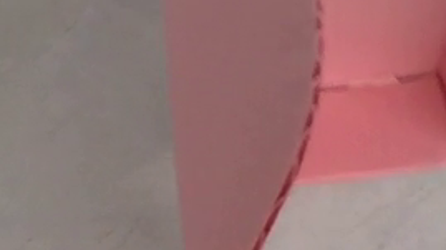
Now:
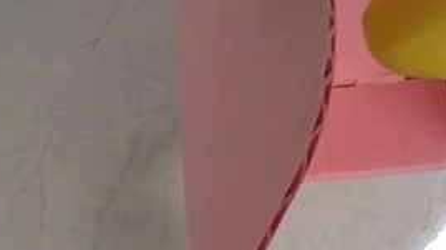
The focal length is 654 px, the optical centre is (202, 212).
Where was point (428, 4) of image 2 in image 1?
moved
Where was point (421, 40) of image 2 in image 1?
moved
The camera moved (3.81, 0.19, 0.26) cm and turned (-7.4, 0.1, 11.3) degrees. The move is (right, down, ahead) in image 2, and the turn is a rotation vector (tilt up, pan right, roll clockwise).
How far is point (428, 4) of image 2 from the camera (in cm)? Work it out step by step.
Match in image 1: it moved, so can't triangulate
Estimated depth ≈ 7.3 cm
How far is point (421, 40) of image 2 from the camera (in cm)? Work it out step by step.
Match in image 1: it moved, so can't triangulate
Estimated depth ≈ 7.2 cm
